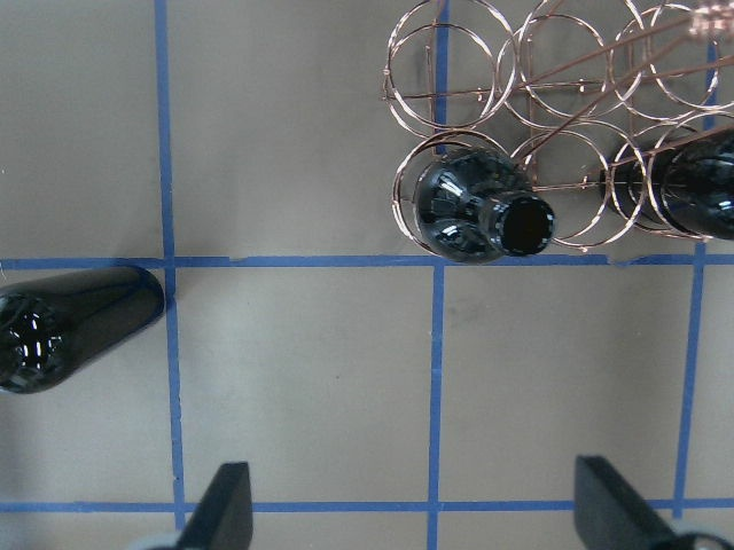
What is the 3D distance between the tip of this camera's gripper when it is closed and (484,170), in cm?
19.1

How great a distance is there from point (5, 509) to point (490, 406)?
48.0 cm

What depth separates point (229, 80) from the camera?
45.9 centimetres

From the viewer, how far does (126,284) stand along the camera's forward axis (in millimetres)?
433

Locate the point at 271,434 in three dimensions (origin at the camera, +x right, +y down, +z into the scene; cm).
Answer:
(-9.7, 15.5, 50.1)

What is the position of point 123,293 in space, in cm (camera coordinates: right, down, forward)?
(-19.9, 1.8, 42.0)

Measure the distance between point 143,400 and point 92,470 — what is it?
88mm

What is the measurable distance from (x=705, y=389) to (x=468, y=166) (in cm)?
36.4

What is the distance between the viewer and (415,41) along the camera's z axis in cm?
45.6

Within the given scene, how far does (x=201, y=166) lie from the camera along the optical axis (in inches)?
18.45

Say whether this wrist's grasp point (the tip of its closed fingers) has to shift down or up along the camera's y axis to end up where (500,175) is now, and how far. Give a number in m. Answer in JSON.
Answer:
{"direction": "up", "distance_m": 0.114}

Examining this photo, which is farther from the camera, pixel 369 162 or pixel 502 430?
pixel 502 430

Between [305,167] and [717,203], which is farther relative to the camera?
[305,167]

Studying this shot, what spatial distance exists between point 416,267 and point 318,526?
0.885 ft

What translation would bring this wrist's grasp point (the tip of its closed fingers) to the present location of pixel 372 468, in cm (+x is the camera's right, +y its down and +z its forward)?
(-1.2, 12.8, 34.6)

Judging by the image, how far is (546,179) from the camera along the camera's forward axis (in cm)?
47.1

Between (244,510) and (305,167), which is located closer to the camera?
(244,510)

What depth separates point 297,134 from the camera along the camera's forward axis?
18.31 inches

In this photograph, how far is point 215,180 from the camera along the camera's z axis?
47.0 cm

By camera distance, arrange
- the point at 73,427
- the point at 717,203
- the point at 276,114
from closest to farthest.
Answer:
1. the point at 717,203
2. the point at 276,114
3. the point at 73,427

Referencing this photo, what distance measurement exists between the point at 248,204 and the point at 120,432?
0.249m

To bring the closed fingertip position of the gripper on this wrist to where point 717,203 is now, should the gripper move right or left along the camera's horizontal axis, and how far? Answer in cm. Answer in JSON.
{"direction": "right", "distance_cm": 19.5}

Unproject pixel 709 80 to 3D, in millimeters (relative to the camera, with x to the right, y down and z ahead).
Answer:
(292, -166, 459)

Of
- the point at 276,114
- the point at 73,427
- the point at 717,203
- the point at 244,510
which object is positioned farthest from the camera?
the point at 73,427

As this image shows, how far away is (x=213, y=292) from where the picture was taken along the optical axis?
48.3cm

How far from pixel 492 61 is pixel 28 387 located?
42.1 centimetres

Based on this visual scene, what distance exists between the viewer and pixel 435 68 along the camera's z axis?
0.459 m
